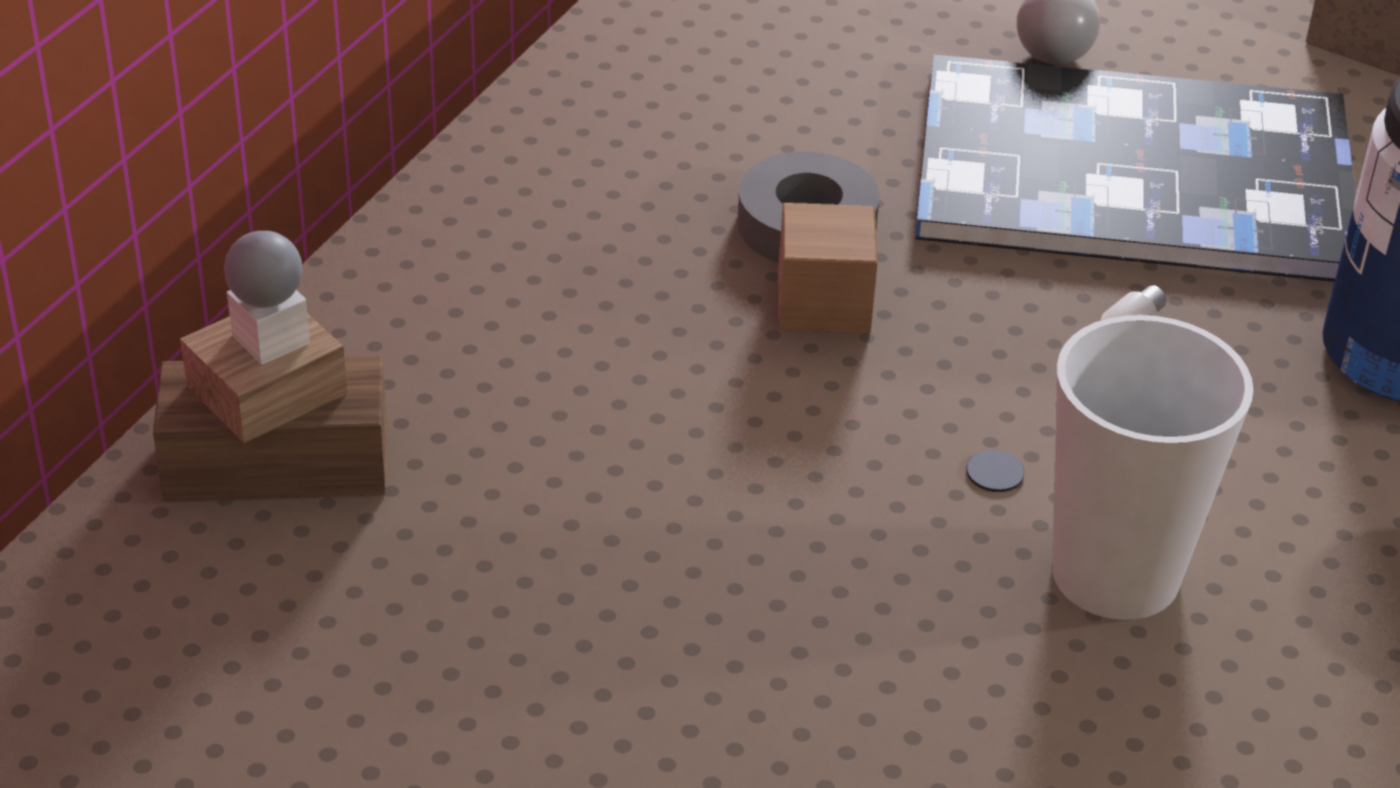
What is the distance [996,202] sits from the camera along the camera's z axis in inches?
47.21

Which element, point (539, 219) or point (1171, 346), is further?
point (539, 219)

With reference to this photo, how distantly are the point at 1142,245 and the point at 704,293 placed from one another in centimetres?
20.8

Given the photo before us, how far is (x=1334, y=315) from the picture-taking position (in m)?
1.12

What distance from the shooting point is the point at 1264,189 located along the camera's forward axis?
121.4cm

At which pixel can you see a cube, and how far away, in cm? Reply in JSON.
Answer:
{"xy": [827, 268], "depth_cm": 111.6}

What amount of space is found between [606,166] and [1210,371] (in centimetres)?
36.2

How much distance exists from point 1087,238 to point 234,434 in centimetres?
41.4

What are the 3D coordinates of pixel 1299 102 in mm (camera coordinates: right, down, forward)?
(302, -147, 1271)

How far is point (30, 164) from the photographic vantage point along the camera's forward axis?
109.4 centimetres

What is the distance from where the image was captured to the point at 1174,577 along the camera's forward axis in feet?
3.29

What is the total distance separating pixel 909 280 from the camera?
3.844 ft

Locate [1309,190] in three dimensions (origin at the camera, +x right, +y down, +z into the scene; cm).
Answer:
(29.3, -9.8, 121.4)

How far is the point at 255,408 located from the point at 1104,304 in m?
0.40

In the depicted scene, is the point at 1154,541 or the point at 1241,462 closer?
the point at 1154,541

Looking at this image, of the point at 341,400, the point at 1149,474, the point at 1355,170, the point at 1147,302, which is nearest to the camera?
the point at 1149,474

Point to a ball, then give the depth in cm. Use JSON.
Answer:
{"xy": [263, 269], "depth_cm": 98.2}

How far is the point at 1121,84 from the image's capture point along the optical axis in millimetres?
1278

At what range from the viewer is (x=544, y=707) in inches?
38.04
